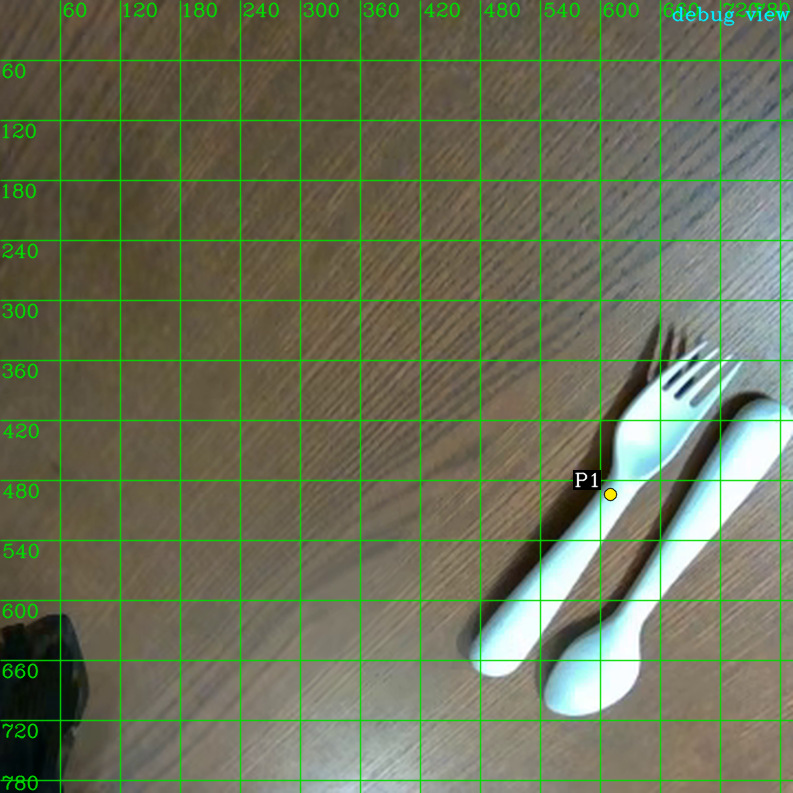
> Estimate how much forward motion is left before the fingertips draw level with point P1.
~15.2 cm
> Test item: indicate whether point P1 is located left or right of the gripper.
right
